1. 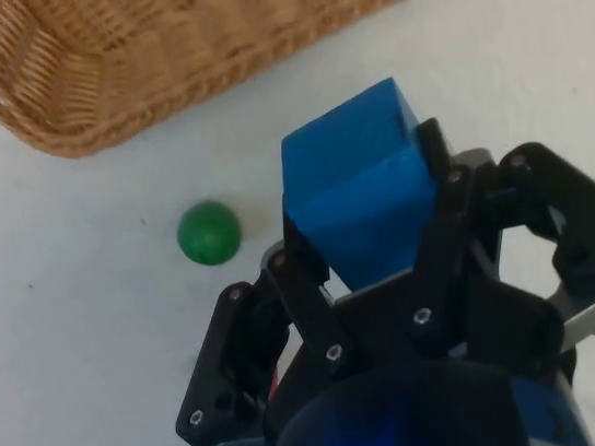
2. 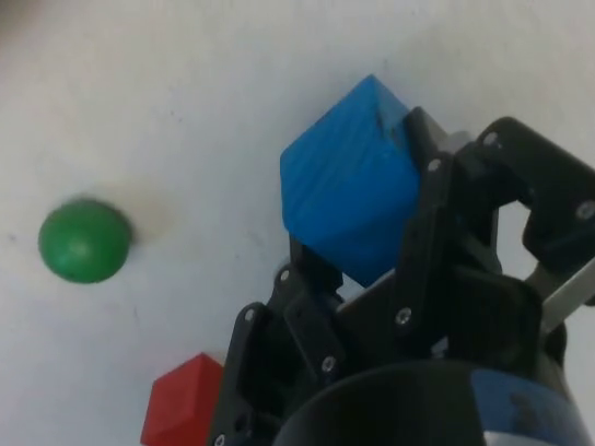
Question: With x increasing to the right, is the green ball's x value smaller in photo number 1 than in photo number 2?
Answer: No

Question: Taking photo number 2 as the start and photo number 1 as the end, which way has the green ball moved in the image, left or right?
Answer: Right

